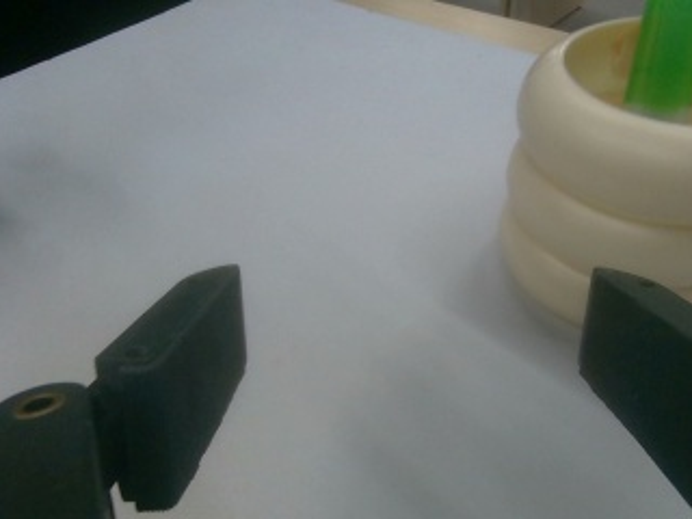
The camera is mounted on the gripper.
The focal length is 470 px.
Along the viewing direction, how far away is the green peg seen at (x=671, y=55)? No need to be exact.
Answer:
Looks like 17 cm.
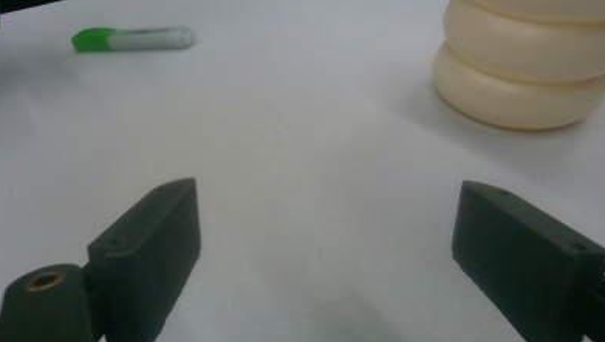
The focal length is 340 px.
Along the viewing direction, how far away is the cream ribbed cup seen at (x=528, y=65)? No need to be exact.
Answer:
Looks like 18 cm.
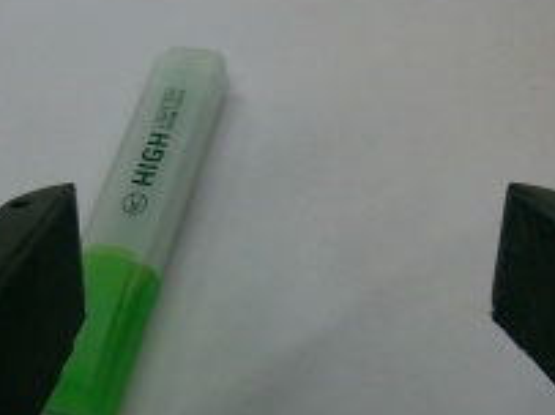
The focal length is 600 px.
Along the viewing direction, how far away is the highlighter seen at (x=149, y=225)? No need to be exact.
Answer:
Looks like 17 cm.
